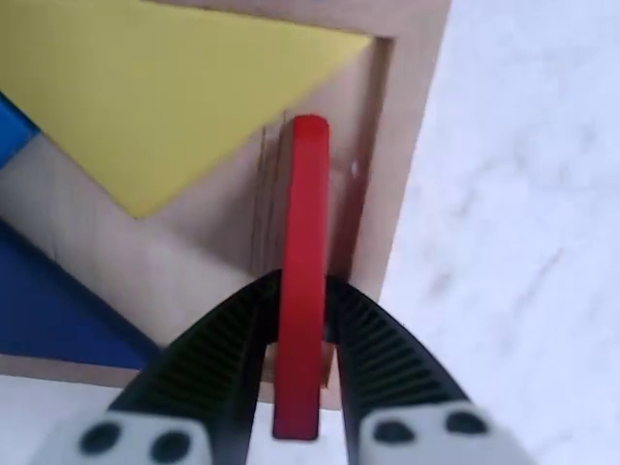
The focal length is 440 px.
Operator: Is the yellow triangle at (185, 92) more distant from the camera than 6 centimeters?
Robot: yep
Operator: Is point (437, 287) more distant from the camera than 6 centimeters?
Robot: yep
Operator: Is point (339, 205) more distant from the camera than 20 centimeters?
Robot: nope
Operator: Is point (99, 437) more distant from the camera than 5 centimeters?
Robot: yep
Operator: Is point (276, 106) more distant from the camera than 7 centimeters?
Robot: yep
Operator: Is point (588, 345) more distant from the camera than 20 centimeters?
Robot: nope
